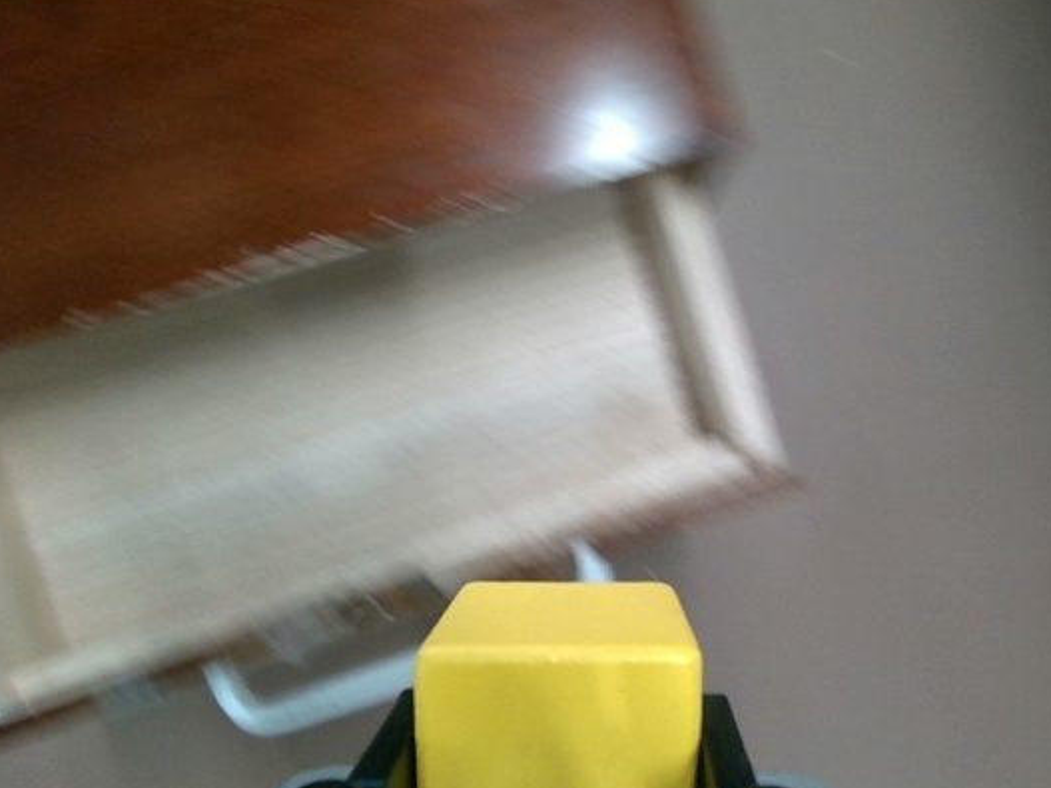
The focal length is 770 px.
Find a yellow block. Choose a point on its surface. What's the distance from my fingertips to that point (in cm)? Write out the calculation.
Where the fingertips would meet: at (570, 735), depth ≈ 16.4 cm
Yellow block: at (557, 689), depth ≈ 13.8 cm
Forward = object depth - fingertip depth = 13.8 - 16.4 = -2.6 cm
Right of the fingertips ≈ -0.1 cm
Down from the fingertips ≈ -1.8 cm
Straight-line distance = √(forward² + right² + down²) = √((-2.6)² + (-0.1)² + (-1.8)²) = 3.2 cm
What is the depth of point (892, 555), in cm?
50.0
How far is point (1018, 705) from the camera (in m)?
0.50
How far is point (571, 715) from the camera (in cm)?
13.8
